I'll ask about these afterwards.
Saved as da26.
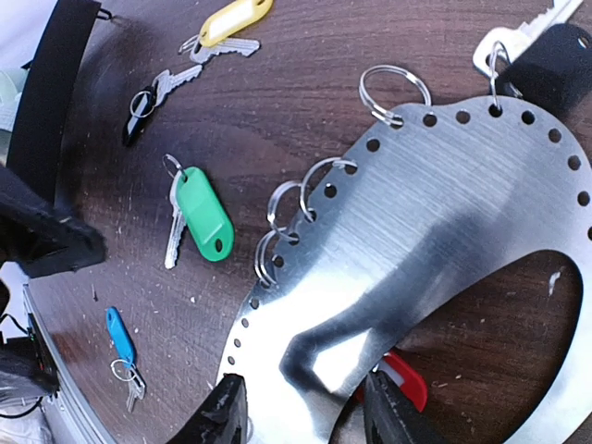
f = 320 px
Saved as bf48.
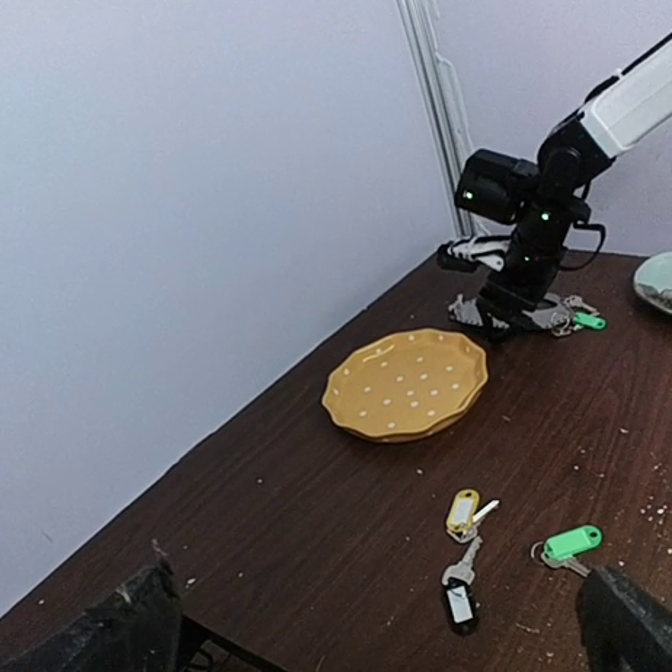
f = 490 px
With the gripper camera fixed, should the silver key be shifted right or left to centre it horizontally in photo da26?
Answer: left
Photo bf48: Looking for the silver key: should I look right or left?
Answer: right
